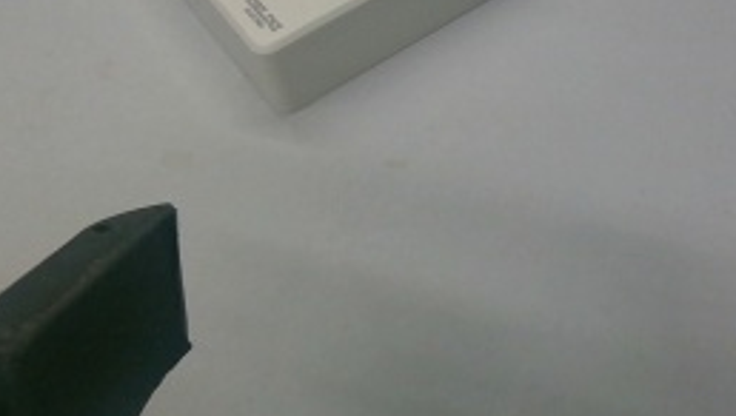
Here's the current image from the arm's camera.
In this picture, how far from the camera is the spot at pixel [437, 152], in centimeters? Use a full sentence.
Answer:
Measured from the camera, the spot at pixel [437, 152] is 16.0 cm away.
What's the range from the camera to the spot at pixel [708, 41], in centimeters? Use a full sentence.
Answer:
The spot at pixel [708, 41] has a depth from the camera of 16.8 cm.
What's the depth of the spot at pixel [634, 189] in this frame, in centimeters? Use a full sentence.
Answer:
The spot at pixel [634, 189] lies at roughly 14.8 cm from the camera.
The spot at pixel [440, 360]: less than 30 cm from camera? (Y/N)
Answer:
Y.
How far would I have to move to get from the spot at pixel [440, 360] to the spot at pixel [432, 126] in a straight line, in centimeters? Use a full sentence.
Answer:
The straight-line distance between the spot at pixel [440, 360] and the spot at pixel [432, 126] is 6.3 cm.
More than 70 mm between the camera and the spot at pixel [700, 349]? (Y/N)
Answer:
Y.
